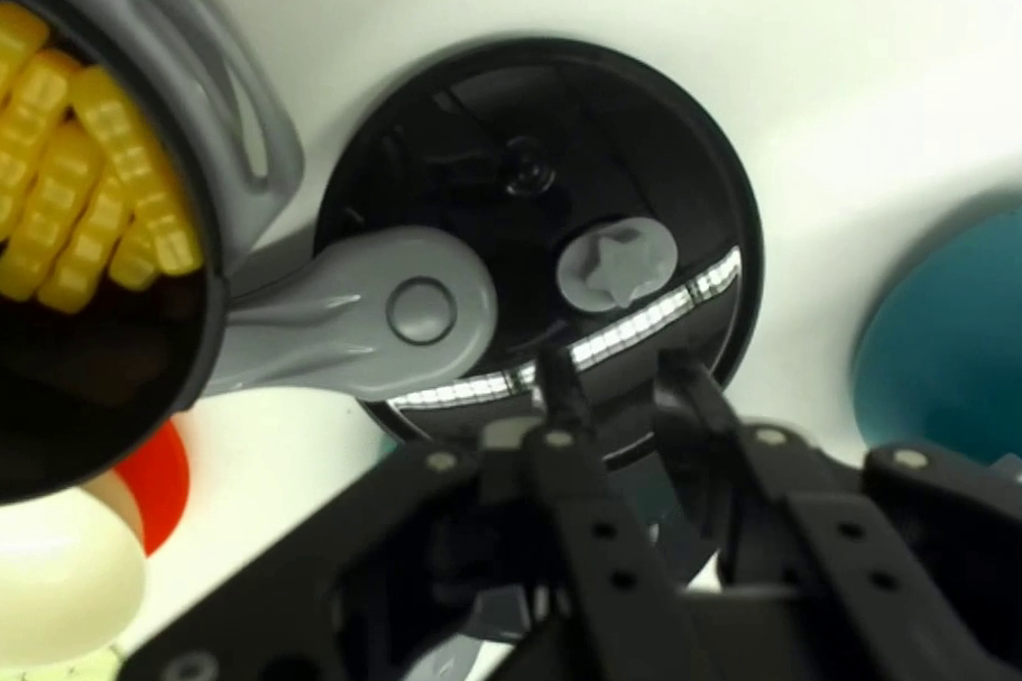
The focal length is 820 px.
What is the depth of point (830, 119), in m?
0.237
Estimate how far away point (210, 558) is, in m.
0.290
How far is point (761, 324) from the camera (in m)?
0.268
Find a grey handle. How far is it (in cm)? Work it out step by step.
Pixel: (362, 322)
Opposite edges: (326, 249), (362, 399)
Apparent size = sqrt((362 - 326)^2 + (399 - 249)^2) = 154 px
Real size ≈ 4.0 cm
Distance from the camera = focal length * real size / apparent size = 820 * 4.0 / 154 = 21.3 cm
